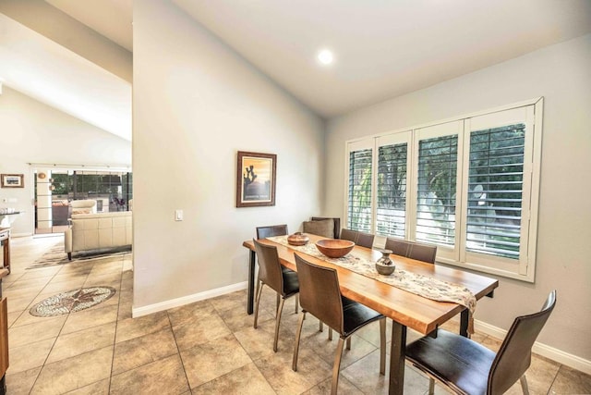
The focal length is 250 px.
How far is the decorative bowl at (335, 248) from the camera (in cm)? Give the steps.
Edges: (315, 244), (355, 244)
Actual span ≈ 35.1 cm
Apparent span = 355 - 315 = 40 px
Distance from the camera = focal length * actual span / apparent span = 250 * 35.1 / 40 = 219.4 cm
